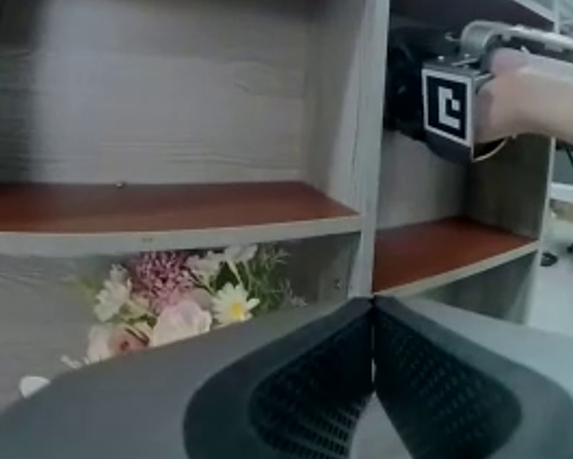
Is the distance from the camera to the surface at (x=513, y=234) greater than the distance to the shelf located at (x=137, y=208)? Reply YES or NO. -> YES.
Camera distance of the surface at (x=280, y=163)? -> 33.1 cm.
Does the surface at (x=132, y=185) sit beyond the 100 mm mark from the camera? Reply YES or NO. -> YES.
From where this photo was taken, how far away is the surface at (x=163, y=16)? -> 25.6 cm.
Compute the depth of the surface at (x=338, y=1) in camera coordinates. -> 22.9 cm.
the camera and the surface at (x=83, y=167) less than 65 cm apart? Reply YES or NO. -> YES.
